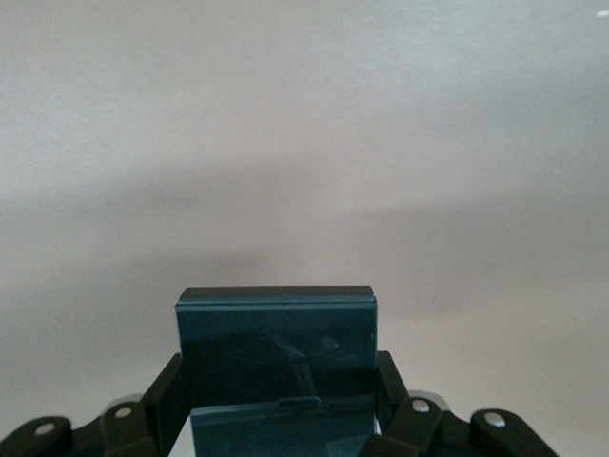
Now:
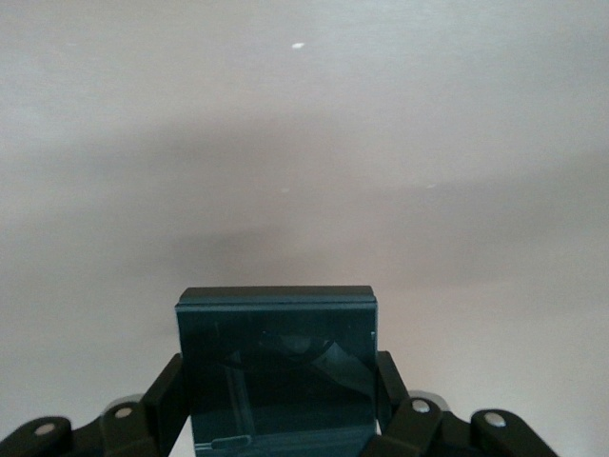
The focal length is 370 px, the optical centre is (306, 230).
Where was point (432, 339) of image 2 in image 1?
out of view
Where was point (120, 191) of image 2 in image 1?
[395, 173]
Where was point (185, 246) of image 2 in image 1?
[450, 233]
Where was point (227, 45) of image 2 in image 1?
[541, 14]
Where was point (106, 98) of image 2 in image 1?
[403, 72]
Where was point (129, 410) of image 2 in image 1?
on the gripper
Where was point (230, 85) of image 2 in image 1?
[535, 57]
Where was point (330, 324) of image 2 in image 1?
moved
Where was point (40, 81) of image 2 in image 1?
[341, 55]
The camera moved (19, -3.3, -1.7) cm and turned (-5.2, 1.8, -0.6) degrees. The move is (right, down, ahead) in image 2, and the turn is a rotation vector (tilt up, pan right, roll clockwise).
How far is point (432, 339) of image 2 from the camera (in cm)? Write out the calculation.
Same point in image 1: out of view, so can't triangulate
Depth ~ 32.9 cm
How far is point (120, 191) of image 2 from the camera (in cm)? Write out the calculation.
Same point in image 1: (395, 173)
Lens distortion: small
With the camera's turn undone = (395, 173) rotated by (5.2, -1.8, 0.6) degrees = (385, 139)
Shift in x = 385 - 120 = 265 px
Pixels from centre = 385 - 306 = 79 px
Depth = (focal length * move right - pixels from centre * move ahead) / shift = (370 * 19 - 79 * (-1.7)) / 265 = (7030 - (-134.3)) / 265 = 7164.3 / 265 = 27.0 cm
